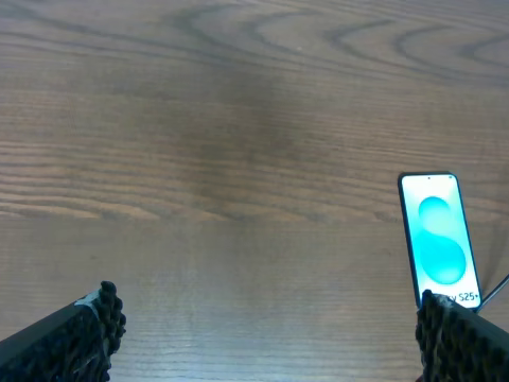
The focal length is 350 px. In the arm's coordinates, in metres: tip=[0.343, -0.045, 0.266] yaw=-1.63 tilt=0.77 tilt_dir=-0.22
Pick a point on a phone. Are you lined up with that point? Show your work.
Phone: at (436, 227)
Spot straight below the gripper: (231, 301)
Error right in the image ≈ 0.234 m
Error up in the image ≈ 0.082 m
Image right, in the arm's axes = (cos(yaw), sin(yaw)) = (cos(-1.63), sin(-1.63)) = (-0.059, -0.998)
Image up, in the arm's axes = (-sin(yaw), cos(yaw)) = (0.998, -0.059)
Move = error right × image right + error up × image up = 0.234 × (-0.059, -0.998) + 0.082 × (0.998, -0.059) = (0.068, -0.238) m
Goal = tip + move = (0.343, -0.045) + (0.068, -0.238) = (0.411, -0.283) m
Distance to move = √(0.068² + (-0.238)²) = 0.248 m
Lined up (within 0.02 m)? 0.248 ≥ 0.02, so no
